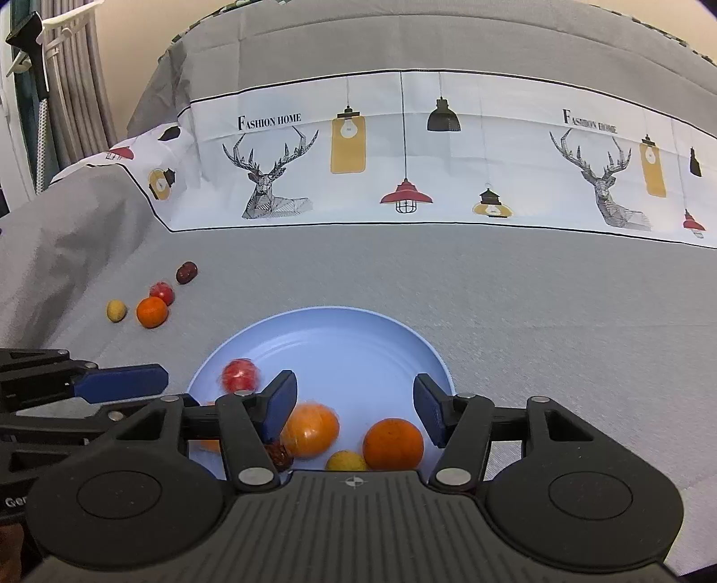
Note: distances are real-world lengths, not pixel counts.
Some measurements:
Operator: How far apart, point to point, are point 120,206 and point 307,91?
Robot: around 392 mm
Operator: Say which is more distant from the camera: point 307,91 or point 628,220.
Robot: point 307,91
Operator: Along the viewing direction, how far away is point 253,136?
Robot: around 577 mm
